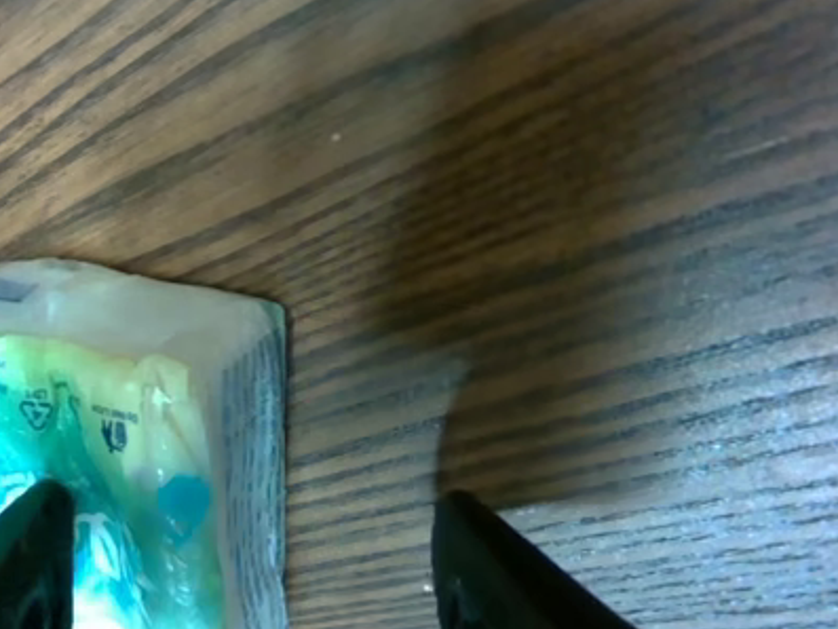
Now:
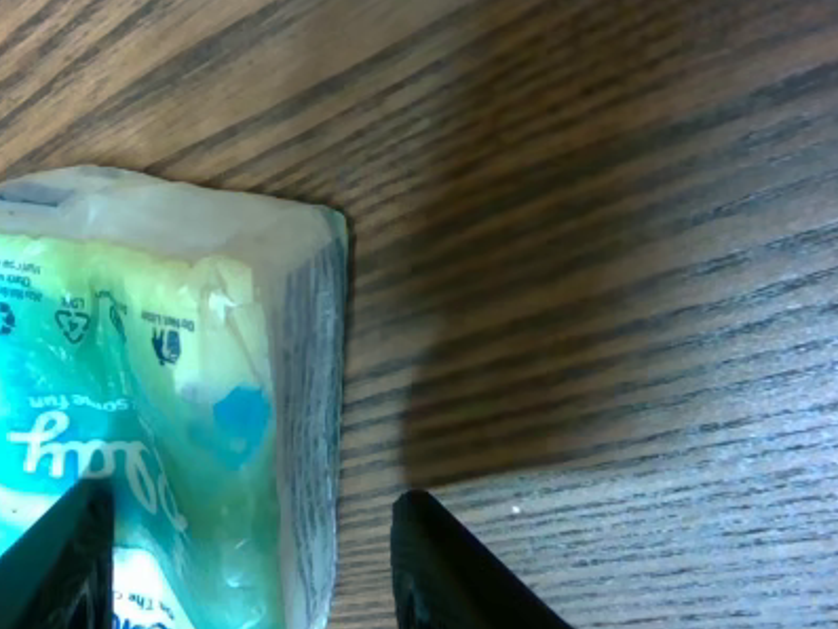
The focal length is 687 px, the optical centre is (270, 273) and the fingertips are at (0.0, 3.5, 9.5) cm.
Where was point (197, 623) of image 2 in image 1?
out of view
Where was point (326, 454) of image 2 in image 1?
[268, 525]
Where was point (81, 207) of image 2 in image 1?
[41, 304]
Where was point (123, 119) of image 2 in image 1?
[71, 232]
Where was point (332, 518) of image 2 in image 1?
[278, 584]
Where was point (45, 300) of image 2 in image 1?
[10, 392]
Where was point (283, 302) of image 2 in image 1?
[221, 394]
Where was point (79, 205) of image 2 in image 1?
[39, 302]
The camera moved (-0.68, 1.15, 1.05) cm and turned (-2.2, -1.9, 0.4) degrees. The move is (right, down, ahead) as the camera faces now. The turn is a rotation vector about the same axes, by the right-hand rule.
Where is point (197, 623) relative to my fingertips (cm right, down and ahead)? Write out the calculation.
In image 1: out of view, so can't triangulate
Estimated depth ≈ 9.1 cm
Right of the camera = (x − centre x) × depth / focal length = (197 − 270) × 9.1 / 687 = -1.0 cm
Down from the camera = (y − centre y) × depth / focal length = (623 − 273) × 9.1 / 687 = 4.6 cm
From the fingertips = (right, down, depth) − fingertips = (-1.0, 4.6, 9.1) − (0.0, 3.5, 9.5) = (-1.0, 1.1, -0.4) cm
Between the fingers? yes
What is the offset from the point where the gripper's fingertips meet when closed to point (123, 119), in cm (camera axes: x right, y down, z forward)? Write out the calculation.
In image 1: (71, 232)
Lens distortion: small
Without the rotation = (71, 232) rotated by (2.2, 1.9, -0.4) degrees = (95, 207)
Disparity in y = 207 − 119 = 88 px
Pixels from centre = 207 − 273 = -66 px
Depth = (focal length × move down − pixels from centre × move ahead) / disparity = (687 × 1.15 − (-66) × 1.05) / 88 = (790.05 − (-69.3)) / 88 = 859.35 / 88 = 9.8 cm
Right of the camera = (x − centre x) × depth / focal length = (123 − 270) × 9.8 / 687 = -2.1 cm
Down from the camera = (y − centre y) × depth / focal length = (119 − 273) × 9.8 / 687 = -2.2 cm
From the fingertips = (right, down, depth) − fingertips = (-2.1, -2.2, 9.8) − (0.0, 3.5, 9.5) = (-2.1, -5.7, 0.3) cm
Between the fingers? no
